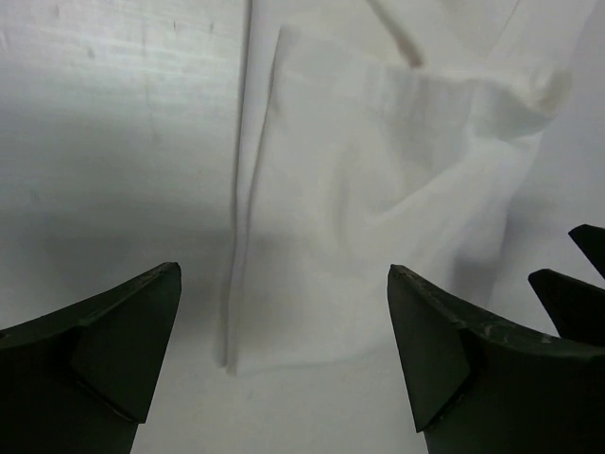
Compute the norm of the vector from the spot at (396, 36) to the point at (378, 189). Measure in mm.
99

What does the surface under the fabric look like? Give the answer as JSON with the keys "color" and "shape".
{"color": "grey", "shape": "flat"}

Tell me how far into the scene the point at (378, 189) sits, measured from the camera. Measure in mm.
264

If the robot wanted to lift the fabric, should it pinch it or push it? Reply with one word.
Pinch

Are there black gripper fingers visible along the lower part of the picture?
Yes, there are.

